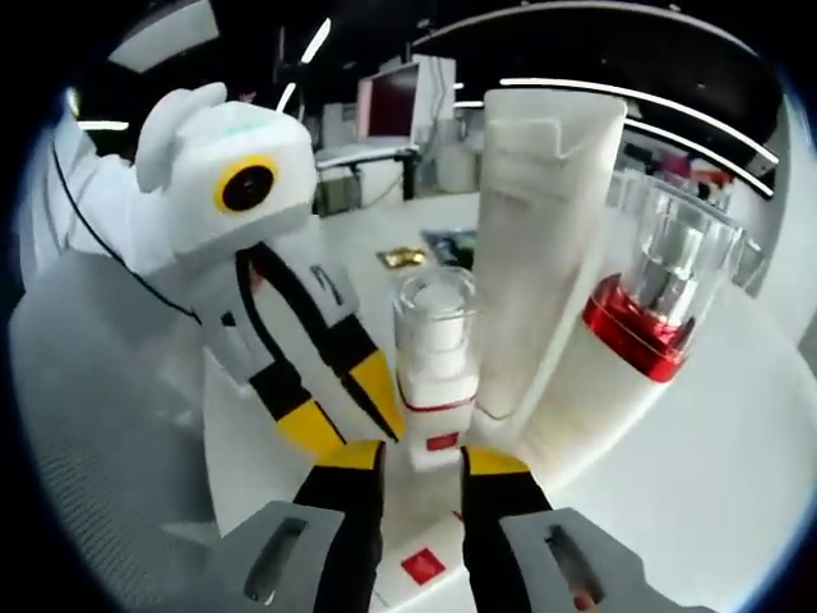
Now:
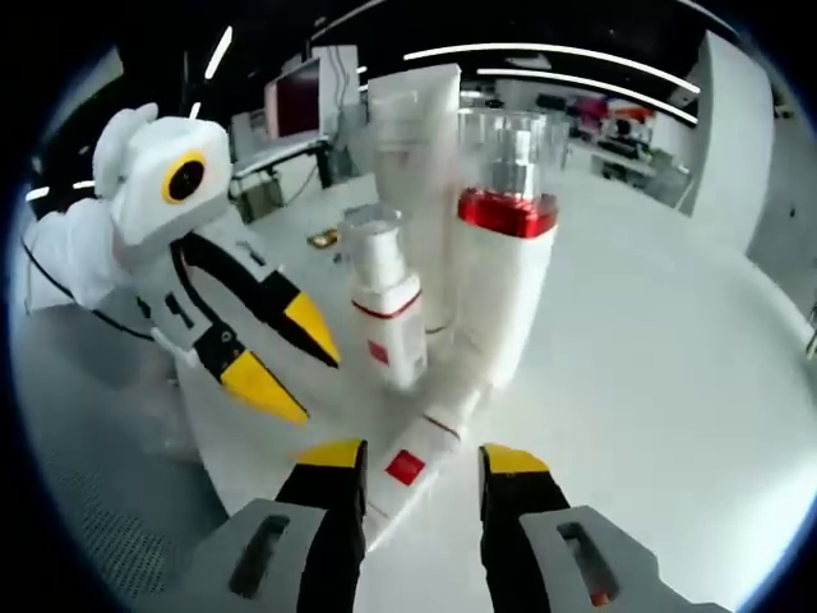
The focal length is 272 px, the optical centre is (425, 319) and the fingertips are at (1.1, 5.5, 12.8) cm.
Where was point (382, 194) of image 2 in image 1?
[481, 243]
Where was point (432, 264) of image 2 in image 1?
[521, 347]
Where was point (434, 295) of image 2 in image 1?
[513, 380]
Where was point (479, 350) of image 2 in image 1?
[541, 457]
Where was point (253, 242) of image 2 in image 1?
[329, 263]
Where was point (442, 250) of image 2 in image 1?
[539, 338]
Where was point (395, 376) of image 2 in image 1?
[427, 465]
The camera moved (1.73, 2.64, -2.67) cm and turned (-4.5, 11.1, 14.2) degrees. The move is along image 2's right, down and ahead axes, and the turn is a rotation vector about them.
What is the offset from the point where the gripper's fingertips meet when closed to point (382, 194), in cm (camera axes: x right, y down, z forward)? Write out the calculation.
Same point in image 1: (481, 243)
Lens distortion: too large to triangulate
Estimated depth ~ 13.6 cm
Right of the camera ~ -2.4 cm
Down from the camera ~ -6.8 cm
Offset = (right, down, depth) - fingertips = (-2.4, -6.8, 13.6) - (1.1, 5.5, 12.8) = (-3.5, -12.3, 0.8) cm
Between the fingers? no
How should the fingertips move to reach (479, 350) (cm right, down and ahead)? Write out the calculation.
Same point in image 1: (541, 457)
Lens distortion: too large to triangulate
Estimated depth ~ 14.5 cm
Right of the camera = (x - centre x) * depth / focal length = (479 - 425) * 14.5 / 272 = 2.9 cm
Down from the camera = (y - centre y) * depth / focal length = (350 - 319) * 14.5 / 272 = 1.7 cm
Offset = (right, down, depth) - fingertips = (2.9, 1.7, 14.5) - (1.1, 5.5, 12.8) = (1.8, -3.8, 1.7) cm
Between the fingers? no
